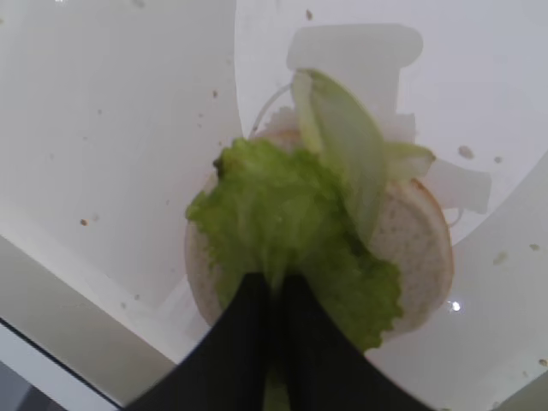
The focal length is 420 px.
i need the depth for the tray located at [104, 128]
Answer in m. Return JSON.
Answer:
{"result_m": 0.154}
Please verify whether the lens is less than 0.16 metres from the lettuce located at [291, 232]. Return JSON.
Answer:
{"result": true}
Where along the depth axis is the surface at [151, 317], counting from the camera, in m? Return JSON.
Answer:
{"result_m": 0.177}
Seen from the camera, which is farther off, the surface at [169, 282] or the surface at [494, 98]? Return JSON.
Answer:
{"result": "surface at [169, 282]"}
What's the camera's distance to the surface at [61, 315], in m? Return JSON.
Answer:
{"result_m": 0.172}
